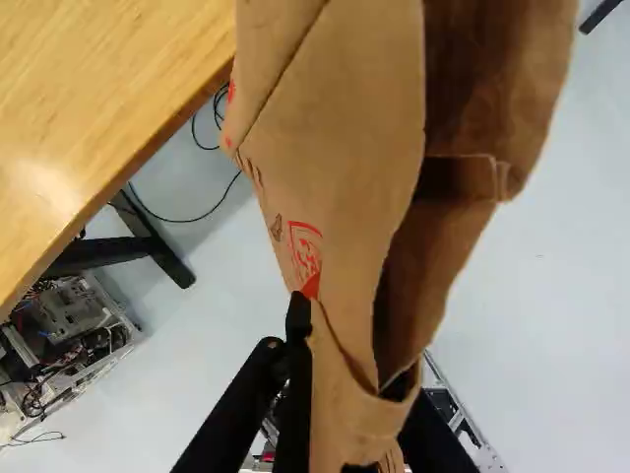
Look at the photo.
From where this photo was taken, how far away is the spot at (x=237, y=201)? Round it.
39 in.
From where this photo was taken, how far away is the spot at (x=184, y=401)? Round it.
43 in.
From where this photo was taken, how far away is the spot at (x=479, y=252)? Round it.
36 in.
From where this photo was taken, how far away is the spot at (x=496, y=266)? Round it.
36 in.
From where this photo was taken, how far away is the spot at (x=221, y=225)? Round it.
39 in.
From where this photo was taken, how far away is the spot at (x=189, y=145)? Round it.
38 in.
